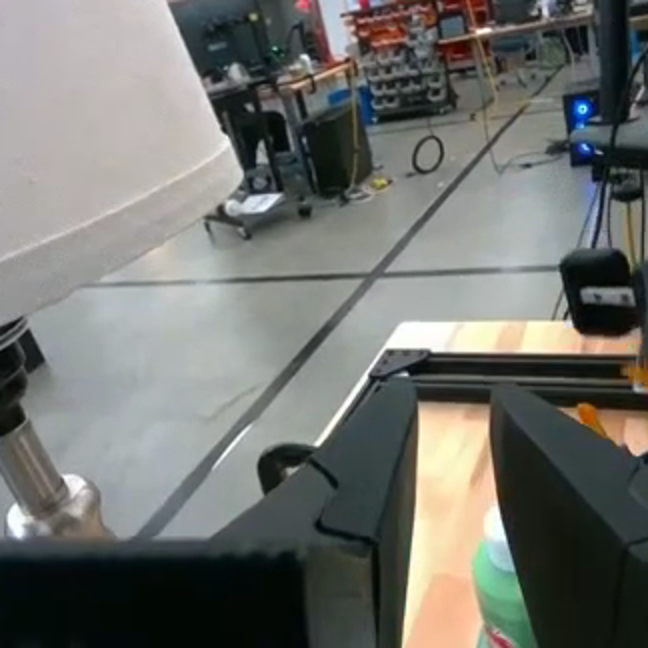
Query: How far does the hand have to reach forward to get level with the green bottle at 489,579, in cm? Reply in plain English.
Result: The remaining forward travel before the fingers are even with the green bottle at 489,579 is 16.5 cm.
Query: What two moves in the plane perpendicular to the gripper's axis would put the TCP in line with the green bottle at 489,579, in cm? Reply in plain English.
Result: In the tool frame, pointing the fingers straight at the green bottle at 489,579 calls for a shift of 3.8 cm right and 19.5 cm down.
